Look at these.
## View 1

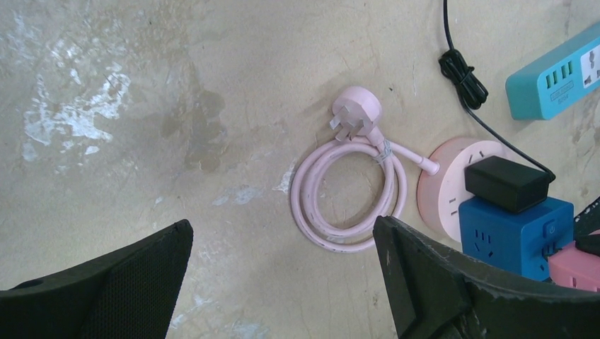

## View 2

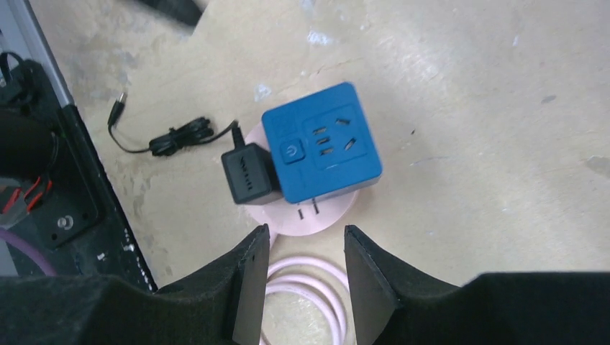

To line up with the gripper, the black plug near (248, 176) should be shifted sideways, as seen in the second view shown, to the right.
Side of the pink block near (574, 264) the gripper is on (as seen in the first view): left
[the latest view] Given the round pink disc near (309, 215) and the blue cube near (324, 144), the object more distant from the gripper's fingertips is the round pink disc.
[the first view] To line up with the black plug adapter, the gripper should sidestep right.
